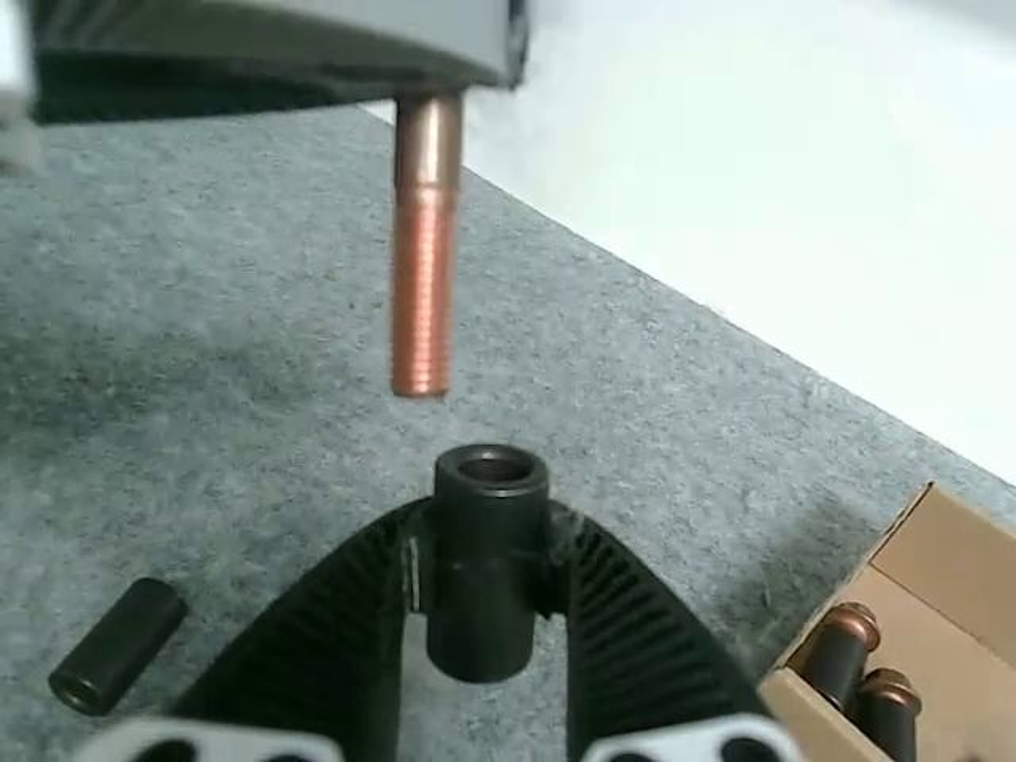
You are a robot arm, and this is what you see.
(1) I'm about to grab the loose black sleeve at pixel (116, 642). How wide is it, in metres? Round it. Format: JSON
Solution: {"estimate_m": 0.02}
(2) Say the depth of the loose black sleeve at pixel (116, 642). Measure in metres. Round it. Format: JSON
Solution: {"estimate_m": 0.19}
